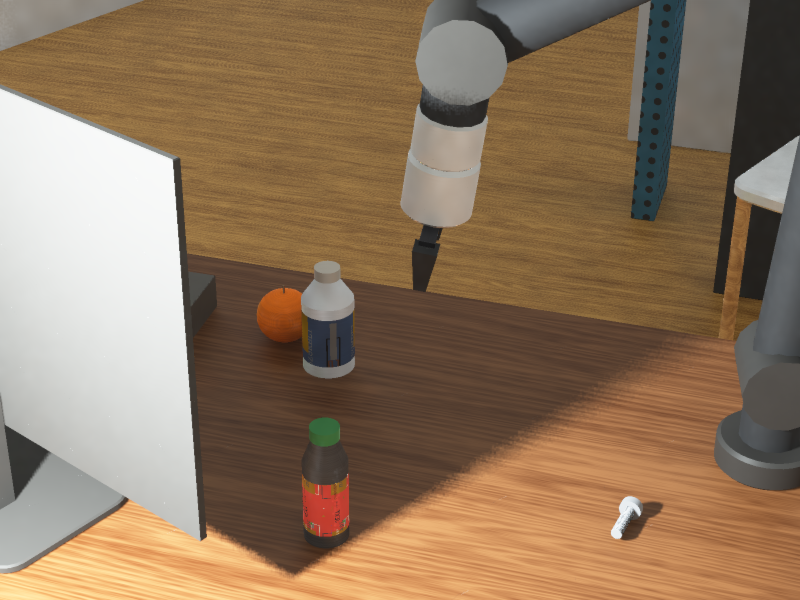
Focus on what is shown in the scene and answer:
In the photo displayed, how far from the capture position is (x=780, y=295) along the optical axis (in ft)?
5.125

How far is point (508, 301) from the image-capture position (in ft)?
11.186

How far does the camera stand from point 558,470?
167.7 cm

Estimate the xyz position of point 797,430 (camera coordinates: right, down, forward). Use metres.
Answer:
(0.417, 0.137, 1.645)

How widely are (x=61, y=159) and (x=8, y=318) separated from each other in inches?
8.92

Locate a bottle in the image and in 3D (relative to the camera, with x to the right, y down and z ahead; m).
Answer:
(325, 486), at (-0.072, 0.181, 1.524)

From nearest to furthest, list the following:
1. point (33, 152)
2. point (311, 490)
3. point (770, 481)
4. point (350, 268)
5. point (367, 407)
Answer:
point (33, 152)
point (311, 490)
point (770, 481)
point (367, 407)
point (350, 268)

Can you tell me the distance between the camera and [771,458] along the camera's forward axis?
1639mm

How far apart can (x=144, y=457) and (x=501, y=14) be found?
51.5cm

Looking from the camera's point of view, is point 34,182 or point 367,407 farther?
point 367,407

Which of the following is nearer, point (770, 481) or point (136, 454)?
point (136, 454)

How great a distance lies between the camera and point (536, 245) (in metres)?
3.629

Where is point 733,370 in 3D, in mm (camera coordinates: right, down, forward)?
(393, 83, 1847)

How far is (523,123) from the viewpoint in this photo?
4.215 m

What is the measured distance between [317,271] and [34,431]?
0.395 meters

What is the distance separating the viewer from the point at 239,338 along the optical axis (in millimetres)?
1900

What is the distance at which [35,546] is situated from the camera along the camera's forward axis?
1547mm

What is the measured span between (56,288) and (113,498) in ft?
0.994
